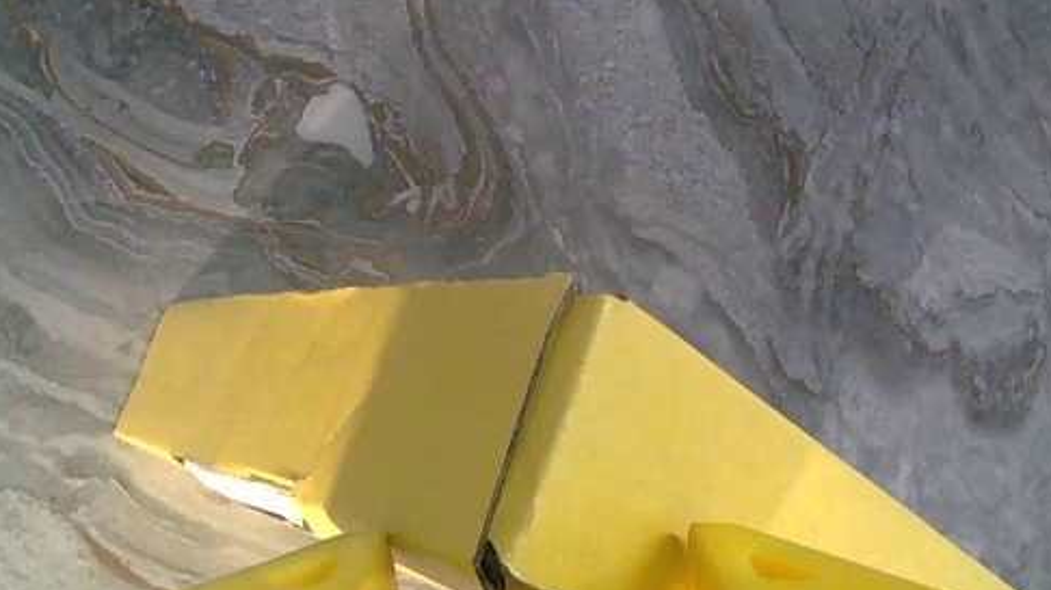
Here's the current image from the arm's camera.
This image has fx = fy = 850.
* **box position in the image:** [684, 452]
